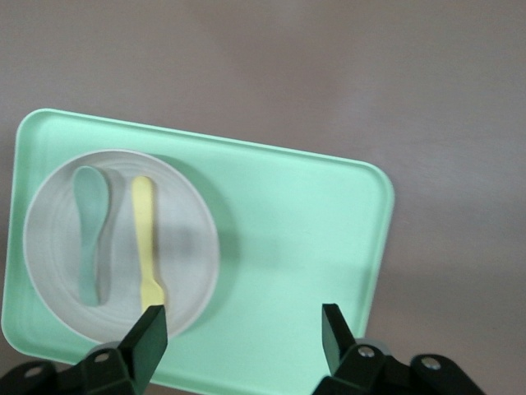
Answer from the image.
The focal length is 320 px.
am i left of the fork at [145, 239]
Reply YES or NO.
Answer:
NO
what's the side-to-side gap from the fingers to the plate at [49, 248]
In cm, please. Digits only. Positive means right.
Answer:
-21.4
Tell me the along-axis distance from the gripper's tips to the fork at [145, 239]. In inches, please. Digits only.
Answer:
6.3
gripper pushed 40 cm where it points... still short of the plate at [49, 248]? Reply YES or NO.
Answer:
NO
